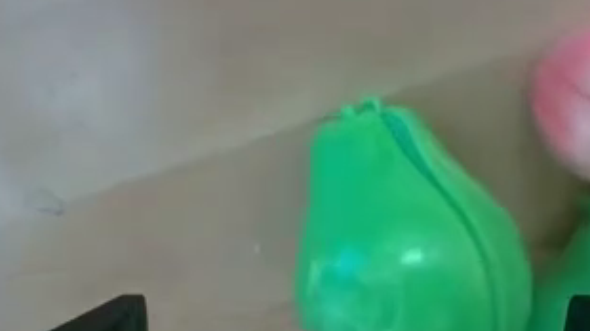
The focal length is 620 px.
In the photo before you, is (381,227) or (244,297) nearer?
(381,227)

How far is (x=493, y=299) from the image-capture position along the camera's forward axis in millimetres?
113

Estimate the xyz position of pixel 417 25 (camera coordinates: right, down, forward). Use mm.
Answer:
(26, -29, 133)

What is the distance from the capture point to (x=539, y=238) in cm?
15.3

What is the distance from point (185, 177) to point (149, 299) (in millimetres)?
41

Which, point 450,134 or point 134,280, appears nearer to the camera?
point 450,134

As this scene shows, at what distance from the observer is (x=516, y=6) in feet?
0.42

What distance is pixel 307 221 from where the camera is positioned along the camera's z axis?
0.13 metres

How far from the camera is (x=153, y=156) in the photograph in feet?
0.49

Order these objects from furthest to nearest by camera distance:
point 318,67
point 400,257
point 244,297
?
point 244,297, point 318,67, point 400,257

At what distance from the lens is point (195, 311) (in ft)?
0.56

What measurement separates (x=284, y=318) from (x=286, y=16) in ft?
0.27

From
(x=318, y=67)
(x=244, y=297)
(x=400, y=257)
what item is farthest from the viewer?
(x=244, y=297)

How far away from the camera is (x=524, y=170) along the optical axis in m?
0.14

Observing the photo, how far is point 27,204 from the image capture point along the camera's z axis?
159 mm

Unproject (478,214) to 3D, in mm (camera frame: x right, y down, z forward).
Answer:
(35, 9, 117)

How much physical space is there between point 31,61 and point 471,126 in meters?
0.10

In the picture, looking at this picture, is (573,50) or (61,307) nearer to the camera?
(573,50)

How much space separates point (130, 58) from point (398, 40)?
2.32 inches

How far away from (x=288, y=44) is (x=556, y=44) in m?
0.06

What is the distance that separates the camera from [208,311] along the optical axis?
0.17 m

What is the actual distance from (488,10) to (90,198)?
0.342ft

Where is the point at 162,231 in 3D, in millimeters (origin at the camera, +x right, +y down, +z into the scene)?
(-34, 17, 160)
